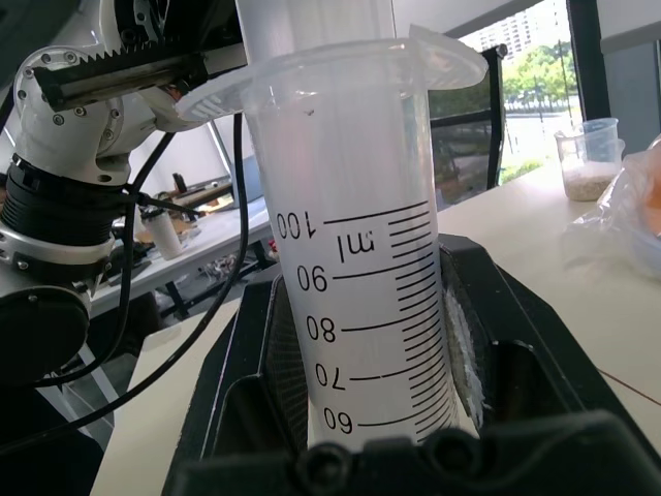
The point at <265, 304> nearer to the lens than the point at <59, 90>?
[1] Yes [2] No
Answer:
[1]
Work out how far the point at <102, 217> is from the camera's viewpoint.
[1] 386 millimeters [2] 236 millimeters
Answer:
[2]
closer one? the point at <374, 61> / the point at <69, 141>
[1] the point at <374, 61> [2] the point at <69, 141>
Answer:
[1]
